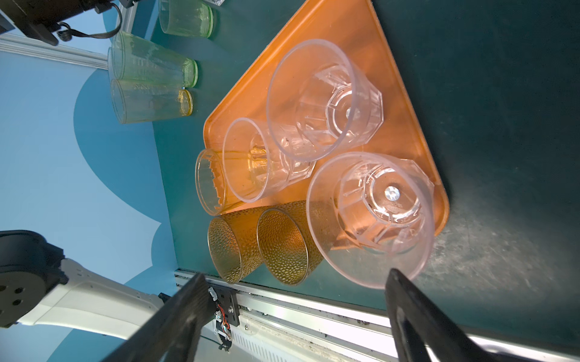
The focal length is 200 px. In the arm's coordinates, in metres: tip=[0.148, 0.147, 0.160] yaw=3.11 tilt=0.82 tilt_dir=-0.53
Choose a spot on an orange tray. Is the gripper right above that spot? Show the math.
Orange tray: at (343, 21)
Where the gripper would land: (390, 208)
Offset right in the picture ~ -0.060 m
Offset up in the picture ~ 0.184 m
Picture right, in the arm's axes = (cos(yaw), sin(yaw)) = (cos(3.11), sin(3.11)) = (-1.000, 0.032)
Picture up, in the arm's axes = (-sin(yaw), cos(yaw)) = (-0.032, -1.000)
Move = offset right * picture right + offset up * picture up = -0.060 * (-1.000, 0.032) + 0.184 * (-0.032, -1.000) = (0.054, -0.186) m
Target = tip + move = (0.148, 0.147) + (0.054, -0.186) = (0.202, -0.039) m
Length of the move = sqrt(0.054**2 + (-0.186)**2) = 0.194 m
Lined up (within 0.02 m)? 0.194 >= 0.02, so no
